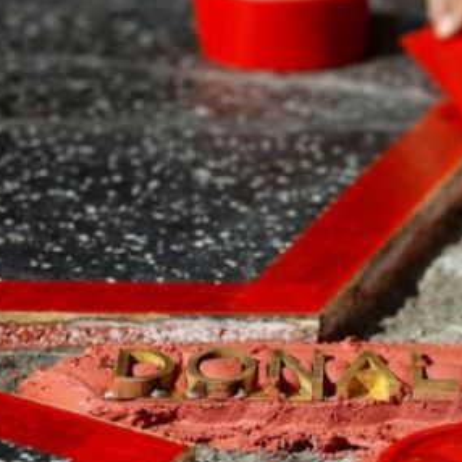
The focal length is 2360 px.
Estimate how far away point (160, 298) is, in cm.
133.6
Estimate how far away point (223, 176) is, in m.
1.52
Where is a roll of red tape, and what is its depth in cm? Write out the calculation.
Position in the image: (281, 12)
Opposite edges: (194, 12), (367, 10)
Size in pixels = √((367 − 194)² + (12 − 10)²) = 173 px
True size ≈ 12.6 cm
Depth = focal length × true size ÷ size in pixels = 2360 × 12.6 ÷ 173 = 171.9 cm
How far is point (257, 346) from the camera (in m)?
1.30
